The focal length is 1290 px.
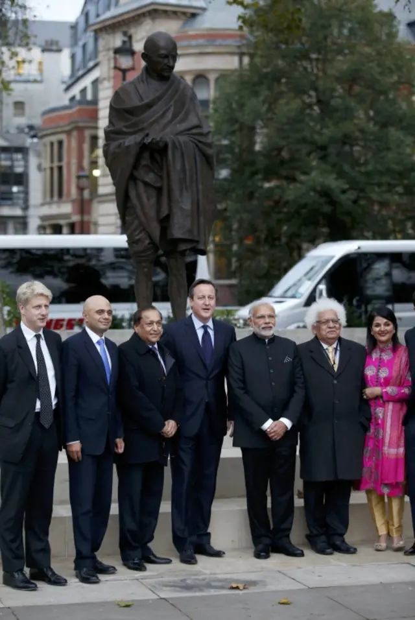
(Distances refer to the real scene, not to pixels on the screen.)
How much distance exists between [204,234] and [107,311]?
8.74 feet

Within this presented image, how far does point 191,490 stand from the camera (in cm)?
962

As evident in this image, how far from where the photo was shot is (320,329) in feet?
32.6

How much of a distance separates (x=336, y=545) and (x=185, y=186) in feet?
11.3

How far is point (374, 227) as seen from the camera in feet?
126

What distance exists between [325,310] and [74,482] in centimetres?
235

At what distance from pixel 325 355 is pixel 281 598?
2197 mm

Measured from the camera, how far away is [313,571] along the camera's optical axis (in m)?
9.20

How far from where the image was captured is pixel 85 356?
8898 millimetres

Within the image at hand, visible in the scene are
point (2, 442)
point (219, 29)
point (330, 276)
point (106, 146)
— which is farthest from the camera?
point (219, 29)

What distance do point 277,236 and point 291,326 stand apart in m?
14.1

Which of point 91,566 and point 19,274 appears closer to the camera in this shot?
point 91,566

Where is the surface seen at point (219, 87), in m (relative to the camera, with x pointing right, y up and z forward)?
(0.37, 6.85, 39.72)

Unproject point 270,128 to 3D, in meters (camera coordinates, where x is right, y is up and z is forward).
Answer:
(1.87, 5.35, 38.12)

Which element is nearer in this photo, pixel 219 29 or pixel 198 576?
pixel 198 576

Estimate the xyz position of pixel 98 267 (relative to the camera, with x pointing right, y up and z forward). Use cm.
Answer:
(-274, 107, 3238)

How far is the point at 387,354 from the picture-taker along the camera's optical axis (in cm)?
995

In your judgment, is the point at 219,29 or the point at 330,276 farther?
the point at 219,29

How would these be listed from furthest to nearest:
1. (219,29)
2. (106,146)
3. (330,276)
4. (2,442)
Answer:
(219,29)
(330,276)
(106,146)
(2,442)

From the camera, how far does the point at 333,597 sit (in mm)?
8375

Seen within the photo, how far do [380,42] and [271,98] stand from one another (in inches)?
144

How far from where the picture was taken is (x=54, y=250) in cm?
3209

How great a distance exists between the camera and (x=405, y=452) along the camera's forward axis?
9891 millimetres
